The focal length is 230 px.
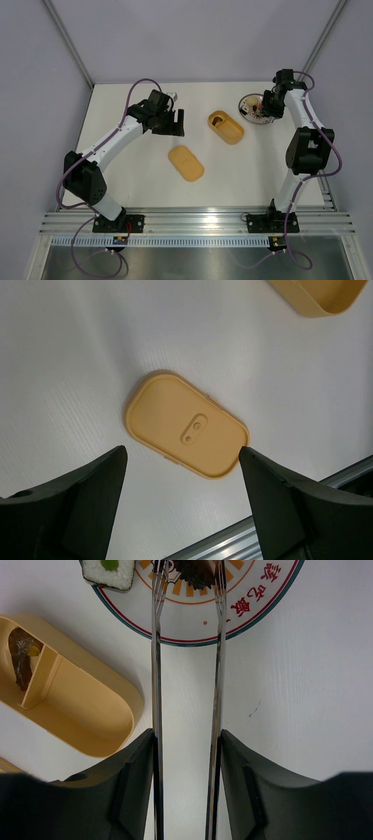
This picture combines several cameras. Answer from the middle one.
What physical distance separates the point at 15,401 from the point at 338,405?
0.466 metres

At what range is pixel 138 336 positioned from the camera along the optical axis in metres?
0.266

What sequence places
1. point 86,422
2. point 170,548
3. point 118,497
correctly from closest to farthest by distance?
point 118,497
point 86,422
point 170,548

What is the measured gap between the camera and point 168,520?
348 millimetres

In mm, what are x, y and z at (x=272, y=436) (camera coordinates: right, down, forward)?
(137, 27, 361)

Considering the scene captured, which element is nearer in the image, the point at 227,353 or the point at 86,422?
the point at 86,422

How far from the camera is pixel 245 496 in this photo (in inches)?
14.91

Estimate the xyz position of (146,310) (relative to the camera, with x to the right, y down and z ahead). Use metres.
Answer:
(-0.046, -0.125, 0.261)

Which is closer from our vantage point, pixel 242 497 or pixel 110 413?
pixel 110 413

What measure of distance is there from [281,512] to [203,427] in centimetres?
22.8

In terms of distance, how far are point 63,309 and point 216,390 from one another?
200 millimetres

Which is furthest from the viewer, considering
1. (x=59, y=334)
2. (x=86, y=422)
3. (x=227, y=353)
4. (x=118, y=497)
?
(x=227, y=353)

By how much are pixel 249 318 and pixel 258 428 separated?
15.8cm

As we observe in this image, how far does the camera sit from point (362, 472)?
441 millimetres

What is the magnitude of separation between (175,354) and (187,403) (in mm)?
64

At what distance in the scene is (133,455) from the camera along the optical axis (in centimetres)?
30.3

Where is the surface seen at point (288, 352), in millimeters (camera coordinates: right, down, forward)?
(148, -98, 328)

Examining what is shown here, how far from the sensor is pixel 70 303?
239mm

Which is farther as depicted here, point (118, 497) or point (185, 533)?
point (185, 533)

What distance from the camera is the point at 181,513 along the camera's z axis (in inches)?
13.80

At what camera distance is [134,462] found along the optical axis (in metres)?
0.307

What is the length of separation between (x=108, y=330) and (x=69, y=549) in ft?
0.774

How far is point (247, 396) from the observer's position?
32.9 centimetres
